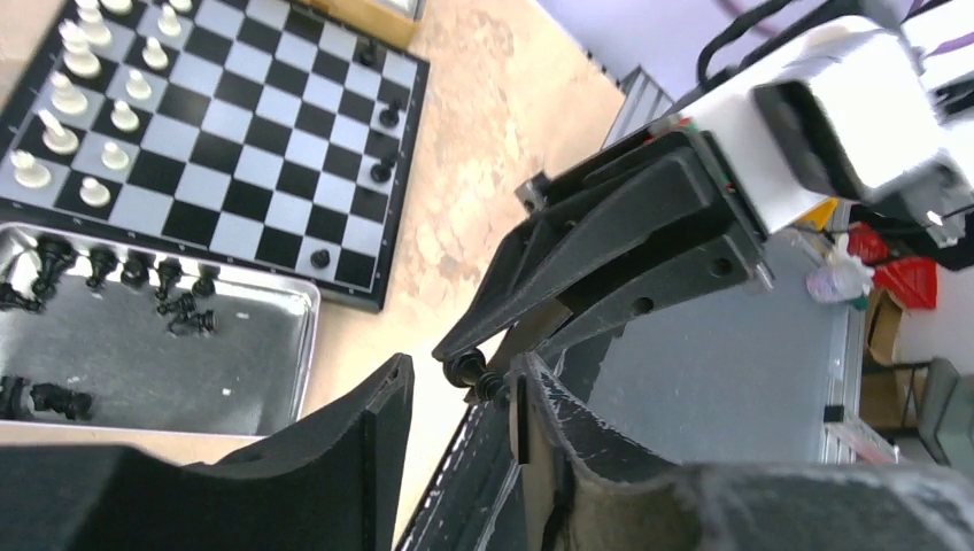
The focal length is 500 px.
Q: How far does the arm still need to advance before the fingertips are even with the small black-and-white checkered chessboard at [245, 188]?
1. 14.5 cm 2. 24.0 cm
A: 2
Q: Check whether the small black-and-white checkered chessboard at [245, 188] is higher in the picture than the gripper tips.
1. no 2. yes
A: 2
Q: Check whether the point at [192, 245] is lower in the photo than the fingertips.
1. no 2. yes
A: 1
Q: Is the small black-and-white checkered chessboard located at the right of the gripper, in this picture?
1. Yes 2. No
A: 2
